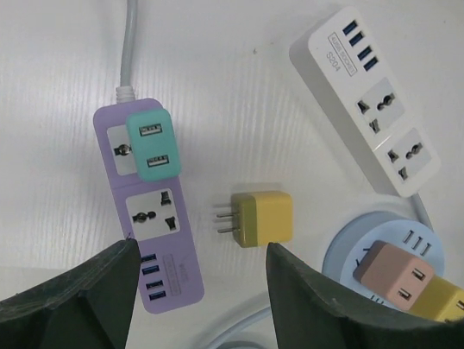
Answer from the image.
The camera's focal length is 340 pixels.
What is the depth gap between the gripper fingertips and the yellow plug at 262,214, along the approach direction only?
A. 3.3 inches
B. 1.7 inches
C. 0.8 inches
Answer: A.
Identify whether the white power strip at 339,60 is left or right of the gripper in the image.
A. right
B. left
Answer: A.
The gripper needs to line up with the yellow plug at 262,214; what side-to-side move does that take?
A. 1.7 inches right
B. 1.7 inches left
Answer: A.
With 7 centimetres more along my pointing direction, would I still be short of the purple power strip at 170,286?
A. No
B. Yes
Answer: A.
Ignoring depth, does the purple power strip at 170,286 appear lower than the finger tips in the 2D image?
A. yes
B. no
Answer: A.
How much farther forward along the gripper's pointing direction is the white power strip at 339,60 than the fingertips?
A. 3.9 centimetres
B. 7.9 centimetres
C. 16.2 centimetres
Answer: C.
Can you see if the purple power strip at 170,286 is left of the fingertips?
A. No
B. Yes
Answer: B.
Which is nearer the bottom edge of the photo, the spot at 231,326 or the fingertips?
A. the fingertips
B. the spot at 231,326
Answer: B.
